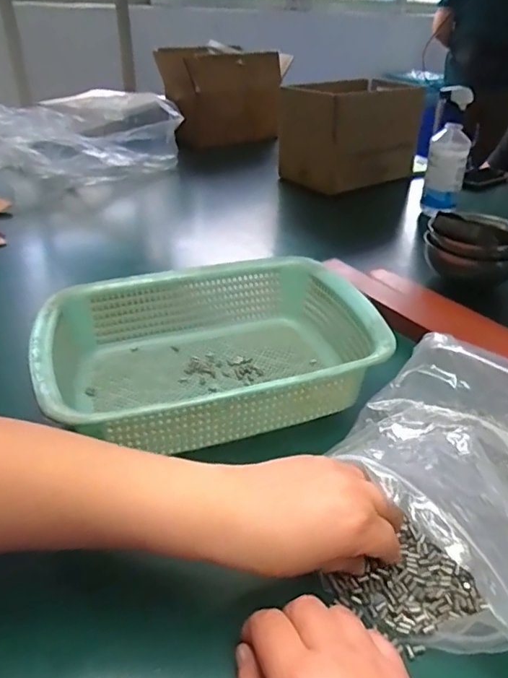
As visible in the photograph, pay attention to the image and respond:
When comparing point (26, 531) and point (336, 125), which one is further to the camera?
point (336, 125)

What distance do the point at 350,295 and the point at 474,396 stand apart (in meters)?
0.147

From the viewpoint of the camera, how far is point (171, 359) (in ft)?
1.838

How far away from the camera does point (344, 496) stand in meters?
0.304

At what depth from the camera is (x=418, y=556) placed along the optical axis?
0.366 meters

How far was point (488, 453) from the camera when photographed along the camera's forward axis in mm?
413

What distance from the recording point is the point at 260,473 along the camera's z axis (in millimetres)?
317

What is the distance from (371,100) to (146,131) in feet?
1.534

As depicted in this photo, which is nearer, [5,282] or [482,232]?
[482,232]

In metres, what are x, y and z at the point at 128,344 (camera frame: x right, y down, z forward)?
(-0.135, 0.006, 0.579)

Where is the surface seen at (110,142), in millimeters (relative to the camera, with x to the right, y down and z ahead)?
(-307, -420, 1127)

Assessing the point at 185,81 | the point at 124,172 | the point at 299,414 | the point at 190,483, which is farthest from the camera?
the point at 185,81

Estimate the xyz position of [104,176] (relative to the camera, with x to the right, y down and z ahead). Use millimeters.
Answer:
(-339, -368, 1197)

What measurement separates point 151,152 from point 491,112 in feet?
5.949

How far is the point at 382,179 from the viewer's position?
3.588ft

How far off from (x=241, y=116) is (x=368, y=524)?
1.256m

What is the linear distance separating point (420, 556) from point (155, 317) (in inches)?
13.96

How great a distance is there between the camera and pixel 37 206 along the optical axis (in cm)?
110.2

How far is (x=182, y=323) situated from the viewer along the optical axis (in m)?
0.591

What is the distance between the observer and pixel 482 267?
2.222 feet

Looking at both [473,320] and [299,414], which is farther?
[473,320]

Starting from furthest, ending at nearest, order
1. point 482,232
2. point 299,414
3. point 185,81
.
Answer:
1. point 185,81
2. point 482,232
3. point 299,414

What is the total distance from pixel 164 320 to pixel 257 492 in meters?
0.321
